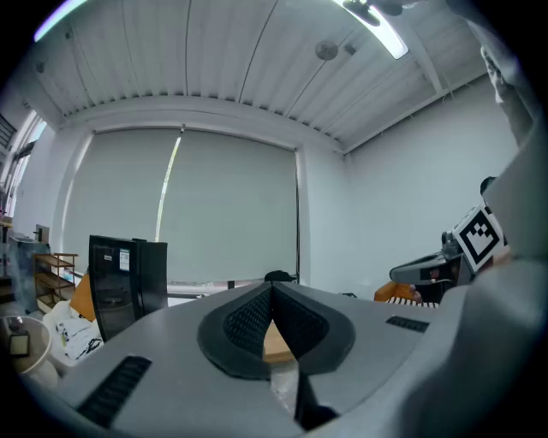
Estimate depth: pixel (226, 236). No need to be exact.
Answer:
139 centimeters.
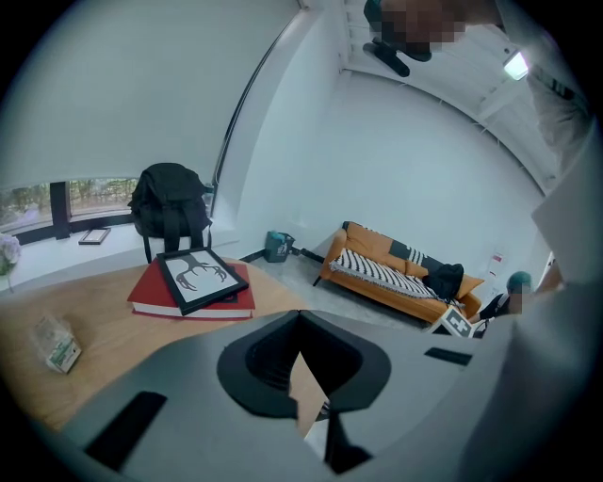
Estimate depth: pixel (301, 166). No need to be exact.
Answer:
142 centimeters.
